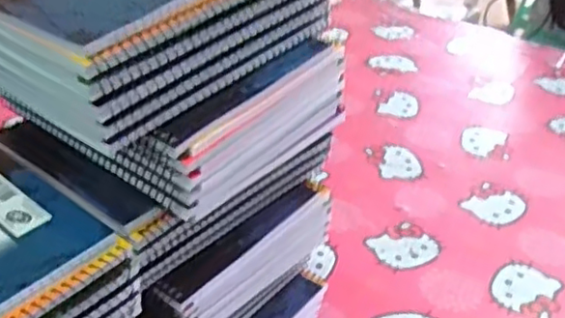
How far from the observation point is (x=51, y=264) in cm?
35.1

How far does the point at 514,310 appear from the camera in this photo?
0.704m

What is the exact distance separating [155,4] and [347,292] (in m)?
0.455

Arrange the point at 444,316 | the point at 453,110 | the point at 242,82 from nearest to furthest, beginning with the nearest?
1. the point at 242,82
2. the point at 444,316
3. the point at 453,110

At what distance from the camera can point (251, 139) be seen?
1.330 feet

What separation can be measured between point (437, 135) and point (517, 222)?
20.7 cm

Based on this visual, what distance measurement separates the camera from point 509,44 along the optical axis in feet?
4.043

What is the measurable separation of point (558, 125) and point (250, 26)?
0.752 m

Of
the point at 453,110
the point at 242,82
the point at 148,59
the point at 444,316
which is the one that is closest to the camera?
the point at 148,59

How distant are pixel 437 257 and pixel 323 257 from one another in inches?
5.38

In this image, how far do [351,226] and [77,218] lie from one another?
46.3 centimetres

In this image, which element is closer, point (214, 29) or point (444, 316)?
point (214, 29)

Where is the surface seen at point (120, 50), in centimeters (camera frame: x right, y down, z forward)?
(-8.3, -5.4, 33.5)

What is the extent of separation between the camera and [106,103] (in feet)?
1.095

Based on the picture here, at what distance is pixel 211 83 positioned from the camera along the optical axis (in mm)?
390

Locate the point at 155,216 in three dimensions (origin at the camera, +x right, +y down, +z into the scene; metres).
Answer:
(-0.078, 0.036, 0.396)

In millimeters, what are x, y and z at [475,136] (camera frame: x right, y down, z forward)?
(285, -30, 979)

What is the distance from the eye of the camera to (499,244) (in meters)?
0.788

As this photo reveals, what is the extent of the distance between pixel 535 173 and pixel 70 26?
733mm

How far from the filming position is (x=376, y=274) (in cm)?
74.3

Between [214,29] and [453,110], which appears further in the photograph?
[453,110]

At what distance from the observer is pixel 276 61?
433 mm
